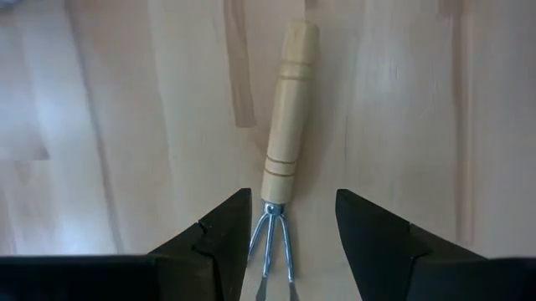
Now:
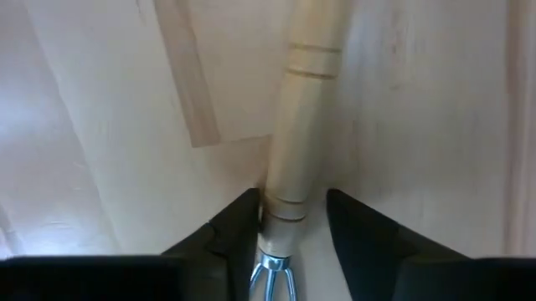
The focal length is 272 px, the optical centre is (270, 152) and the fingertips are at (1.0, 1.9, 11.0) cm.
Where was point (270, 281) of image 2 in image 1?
[271, 224]
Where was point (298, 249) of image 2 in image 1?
[292, 204]
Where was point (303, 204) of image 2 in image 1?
[293, 164]
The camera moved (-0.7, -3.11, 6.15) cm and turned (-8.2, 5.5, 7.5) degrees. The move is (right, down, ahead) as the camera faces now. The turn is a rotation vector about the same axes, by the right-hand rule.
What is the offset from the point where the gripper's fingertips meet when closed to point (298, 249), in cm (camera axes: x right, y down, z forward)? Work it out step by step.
Same point in image 1: (292, 204)
Lens distortion: small
Corrected for the turn = (292, 204) rotated by (8.2, -5.5, -7.5) degrees = (270, 163)
Parallax in y = 163 - 249 = -86 px
Pixels from centre = 163 - 152 = 11 px
Depth = (focal length × move down - pixels from centre × move ahead) / parallax = (272 × (-3.11) - 11 × 6.15) / (-86) = (-845.92 - 67.65) / (-86) = -913.57 / (-86) = 10.6 cm
Right of the camera = (x - centre x) × depth / focal length = (298 - 270) × 10.6 / 272 = 1.1 cm
Down from the camera = (y - centre y) × depth / focal length = (249 - 152) × 10.6 / 272 = 3.8 cm
From the fingertips = (right, down, depth) - fingertips = (1.1, 3.8, 10.6) - (1.0, 1.9, 11.0) = (0.1, 1.9, -0.4) cm
Would the fingertips close on that exact spot? maybe
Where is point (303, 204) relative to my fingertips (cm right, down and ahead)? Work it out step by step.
Same point in image 1: (293, 164)
Lens distortion: small
Corrected for the turn = (293, 164) rotated by (8.2, -5.5, -7.5) degrees = (266, 124)
Parallax in y = 124 - 204 = -80 px
Pixels from centre = 124 - 152 = -28 px
Depth = (focal length × move down - pixels from centre × move ahead) / parallax = (272 × (-3.11) - (-28) × 6.15) / (-80) = (-845.92 - (-172.2)) / (-80) = -673.72 / (-80) = 8.4 cm
Right of the camera = (x - centre x) × depth / focal length = (303 - 270) × 8.4 / 272 = 1.0 cm
Down from the camera = (y - centre y) × depth / focal length = (204 - 152) × 8.4 / 272 = 1.6 cm
From the fingertips = (right, down, depth) - fingertips = (1.0, 1.6, 8.4) - (1.0, 1.9, 11.0) = (0.0, -0.3, -2.6) cm
Would the fingertips close on that exact spot? maybe
